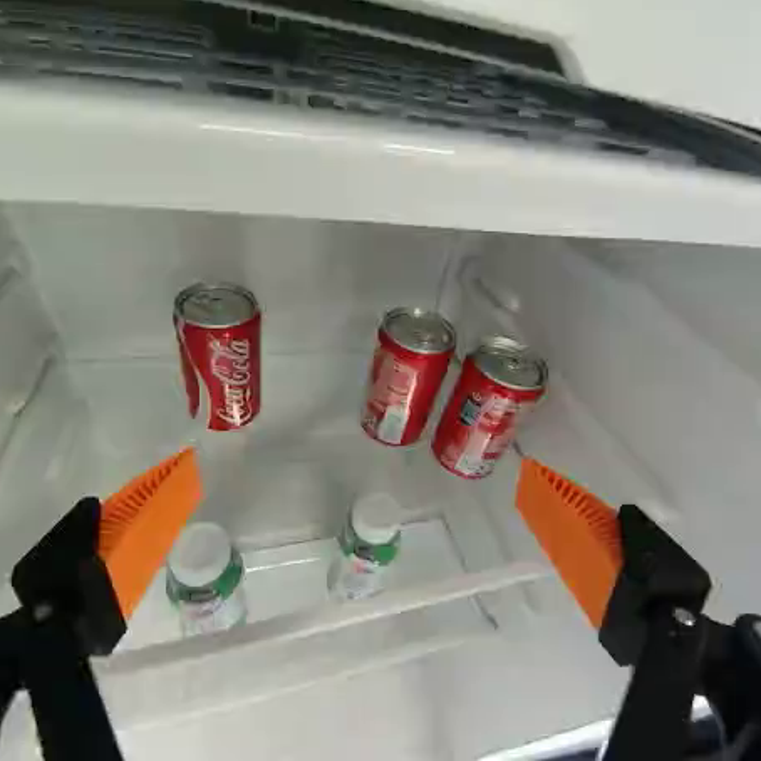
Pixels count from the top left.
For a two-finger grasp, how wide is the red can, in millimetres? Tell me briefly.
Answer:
Just about 54 millimeters.
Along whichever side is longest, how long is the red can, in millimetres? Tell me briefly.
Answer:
I'd guess 109 millimeters.
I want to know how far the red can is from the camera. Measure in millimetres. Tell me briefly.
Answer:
Depth: 272 millimeters.
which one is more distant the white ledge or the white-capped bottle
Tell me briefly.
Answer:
The white-capped bottle is further.
